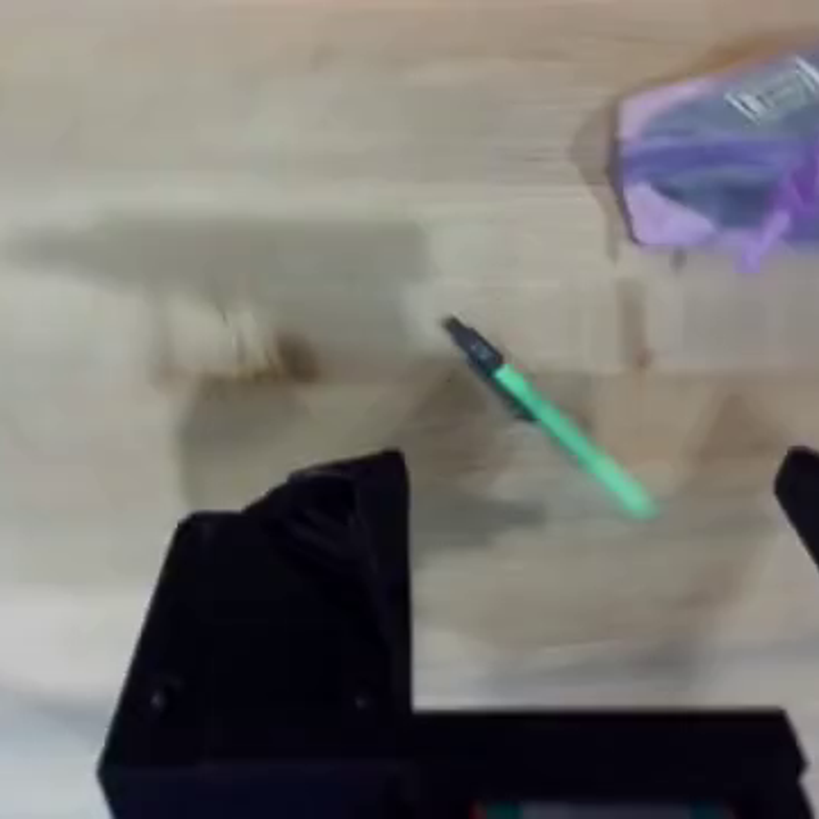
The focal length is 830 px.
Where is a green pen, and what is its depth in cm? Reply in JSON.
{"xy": [551, 426], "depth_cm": 39.9}
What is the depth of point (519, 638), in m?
0.415
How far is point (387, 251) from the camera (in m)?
0.380
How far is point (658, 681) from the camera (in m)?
0.439
